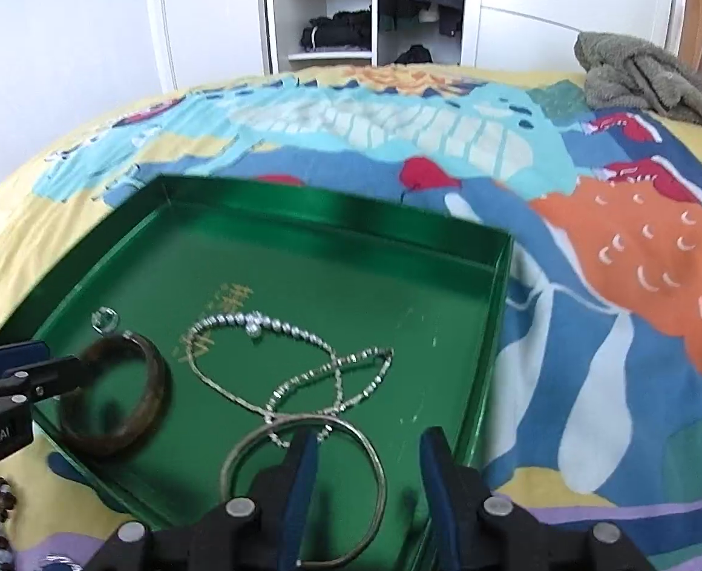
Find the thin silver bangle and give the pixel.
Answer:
[374, 464]

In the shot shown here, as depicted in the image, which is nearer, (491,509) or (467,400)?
(491,509)

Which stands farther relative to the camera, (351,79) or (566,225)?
(351,79)

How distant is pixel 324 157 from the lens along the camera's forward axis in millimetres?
351

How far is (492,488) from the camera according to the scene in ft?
0.390

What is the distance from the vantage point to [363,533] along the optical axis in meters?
0.123

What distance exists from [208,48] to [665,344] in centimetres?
231.2

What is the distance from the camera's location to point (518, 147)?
1.254 ft

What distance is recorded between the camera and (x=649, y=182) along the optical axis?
0.909 feet

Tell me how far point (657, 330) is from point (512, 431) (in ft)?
0.386

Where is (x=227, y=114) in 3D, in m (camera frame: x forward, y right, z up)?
(0.534, -0.199, 0.282)

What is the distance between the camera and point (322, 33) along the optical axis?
4.206 ft

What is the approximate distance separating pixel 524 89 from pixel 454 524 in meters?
0.829

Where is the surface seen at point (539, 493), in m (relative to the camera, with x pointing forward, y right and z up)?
(0.119, 0.077, -0.082)

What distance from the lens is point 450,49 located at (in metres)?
1.306

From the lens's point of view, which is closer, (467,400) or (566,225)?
(467,400)

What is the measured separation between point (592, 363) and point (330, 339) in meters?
0.137

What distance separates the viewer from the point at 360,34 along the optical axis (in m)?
1.233
